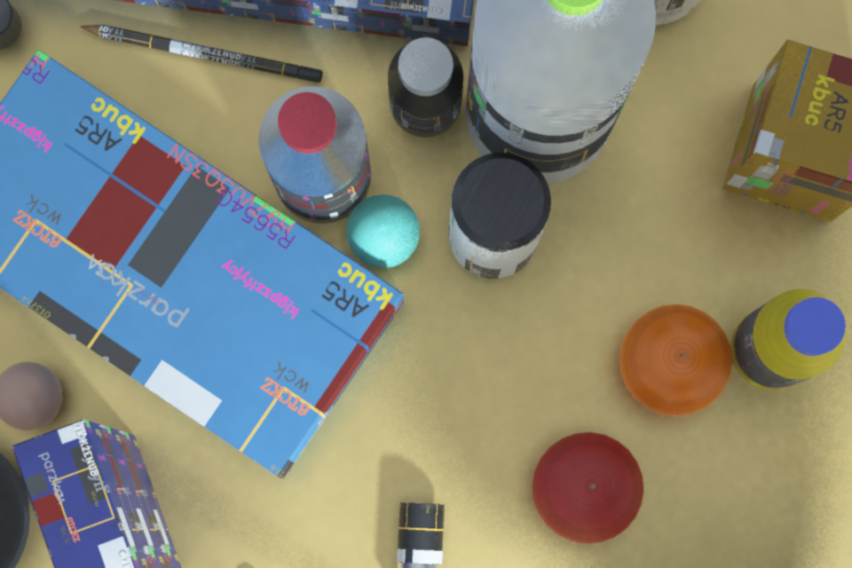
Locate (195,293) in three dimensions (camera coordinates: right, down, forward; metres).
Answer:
(-0.131, 0.005, 1.184)

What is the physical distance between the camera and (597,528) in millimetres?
1166

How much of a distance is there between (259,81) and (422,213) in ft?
0.413

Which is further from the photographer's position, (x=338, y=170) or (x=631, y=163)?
(x=631, y=163)

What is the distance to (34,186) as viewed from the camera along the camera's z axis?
1.191 m

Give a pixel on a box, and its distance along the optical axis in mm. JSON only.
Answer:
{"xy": [177, 269], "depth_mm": 1186}

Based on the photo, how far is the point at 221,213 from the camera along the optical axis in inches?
46.82

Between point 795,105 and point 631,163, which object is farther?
point 631,163

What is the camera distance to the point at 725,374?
3.876 feet

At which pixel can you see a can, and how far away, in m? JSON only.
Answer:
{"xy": [498, 214], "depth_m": 1.102}

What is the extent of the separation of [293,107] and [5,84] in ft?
0.834

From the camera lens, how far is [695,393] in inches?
46.20

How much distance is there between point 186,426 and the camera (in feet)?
4.012

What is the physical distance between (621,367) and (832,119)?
0.188 meters

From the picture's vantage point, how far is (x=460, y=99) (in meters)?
1.198

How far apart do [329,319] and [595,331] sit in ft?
0.531

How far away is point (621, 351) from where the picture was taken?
1.195 metres

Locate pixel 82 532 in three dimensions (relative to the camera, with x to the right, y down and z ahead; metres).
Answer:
(-0.170, 0.123, 1.030)
